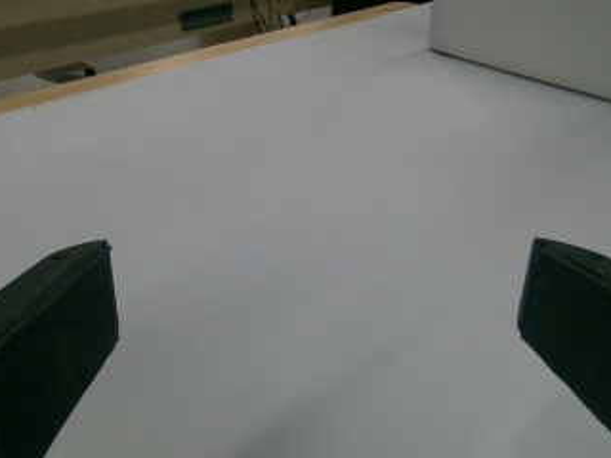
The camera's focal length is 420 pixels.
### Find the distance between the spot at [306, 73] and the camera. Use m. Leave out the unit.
0.397

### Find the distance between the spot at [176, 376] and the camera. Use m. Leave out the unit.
0.157

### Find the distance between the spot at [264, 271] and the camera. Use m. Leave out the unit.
0.200

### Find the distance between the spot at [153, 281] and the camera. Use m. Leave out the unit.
0.194

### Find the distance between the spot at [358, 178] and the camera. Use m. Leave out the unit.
0.264

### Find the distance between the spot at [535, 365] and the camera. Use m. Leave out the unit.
0.167

